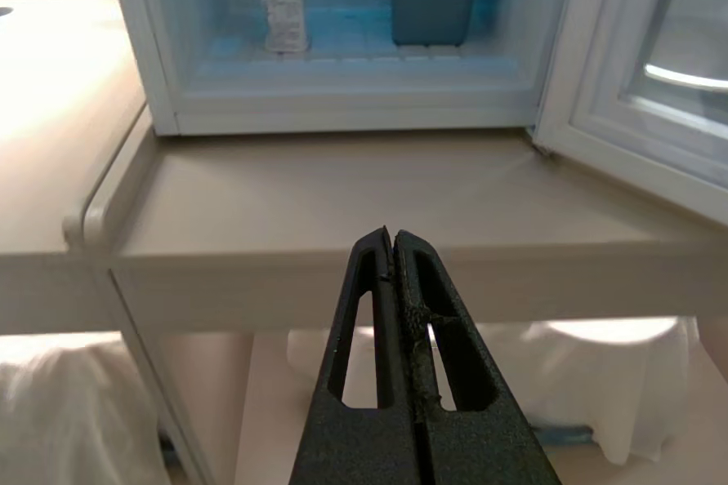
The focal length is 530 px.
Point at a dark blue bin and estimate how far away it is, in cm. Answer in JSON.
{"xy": [431, 4], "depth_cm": 50.6}
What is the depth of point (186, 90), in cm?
47.6
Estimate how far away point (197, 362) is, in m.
0.609
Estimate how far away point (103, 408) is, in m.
0.700
